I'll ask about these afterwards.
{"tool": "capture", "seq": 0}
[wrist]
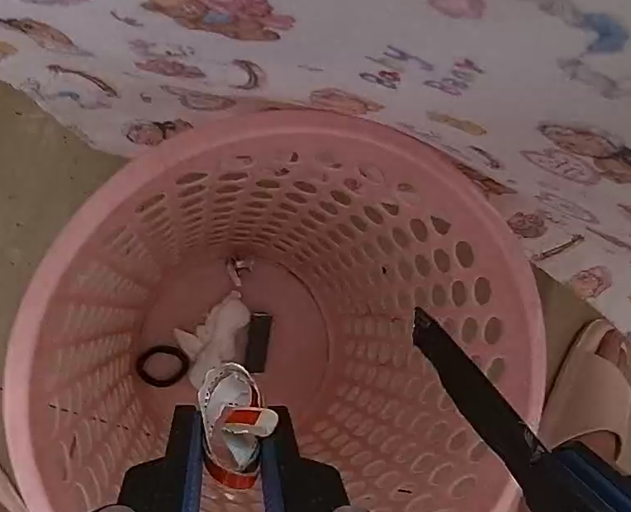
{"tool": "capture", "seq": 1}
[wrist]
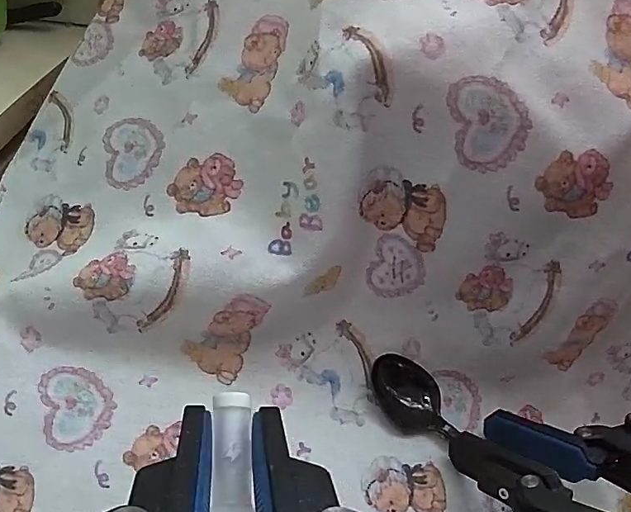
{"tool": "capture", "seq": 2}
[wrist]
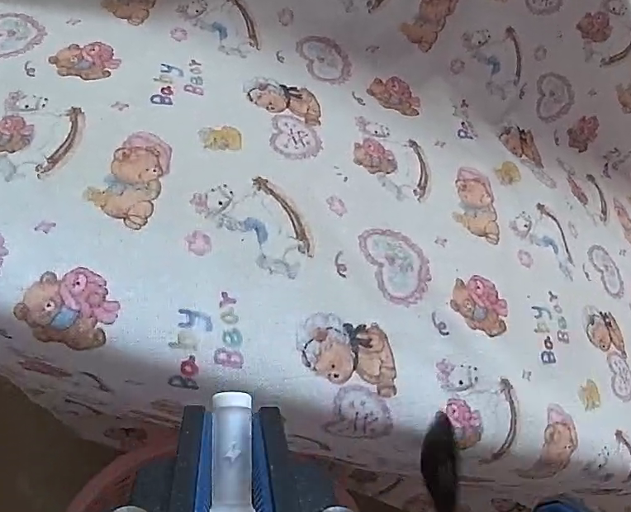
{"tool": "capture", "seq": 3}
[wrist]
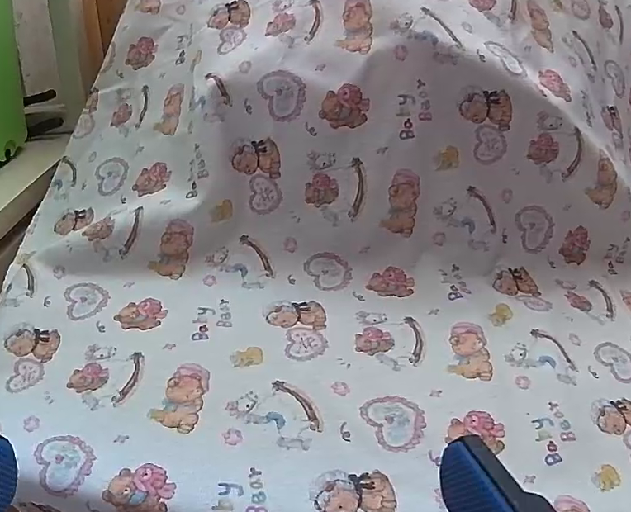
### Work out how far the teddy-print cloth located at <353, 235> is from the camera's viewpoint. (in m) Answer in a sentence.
The range from the camera to the teddy-print cloth located at <353, 235> is 0.355 meters.

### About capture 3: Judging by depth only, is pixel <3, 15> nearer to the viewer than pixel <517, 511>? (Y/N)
N

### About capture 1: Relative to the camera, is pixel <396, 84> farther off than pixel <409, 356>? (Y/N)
N

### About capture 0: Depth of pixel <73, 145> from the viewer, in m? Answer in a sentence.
Along the camera's viewing axis, pixel <73, 145> is 0.366 meters out.

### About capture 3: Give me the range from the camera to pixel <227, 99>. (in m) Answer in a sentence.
The image puts pixel <227, 99> at a depth of 0.345 meters.

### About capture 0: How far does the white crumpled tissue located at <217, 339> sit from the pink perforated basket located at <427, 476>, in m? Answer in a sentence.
The distance from the pink perforated basket located at <427, 476> to the white crumpled tissue located at <217, 339> is 0.191 meters.

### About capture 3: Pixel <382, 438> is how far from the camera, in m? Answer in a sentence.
The depth at pixel <382, 438> is 0.239 meters.

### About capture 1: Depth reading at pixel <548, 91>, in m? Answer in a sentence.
Pixel <548, 91> has a depth from the camera of 0.173 meters.

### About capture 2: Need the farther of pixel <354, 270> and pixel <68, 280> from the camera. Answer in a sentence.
From the camera's viewpoint, the farther of pixel <354, 270> and pixel <68, 280> is pixel <354, 270>.

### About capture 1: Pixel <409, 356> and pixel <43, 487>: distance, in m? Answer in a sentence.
The Euclidean distance from pixel <409, 356> to pixel <43, 487> measures 0.166 meters.

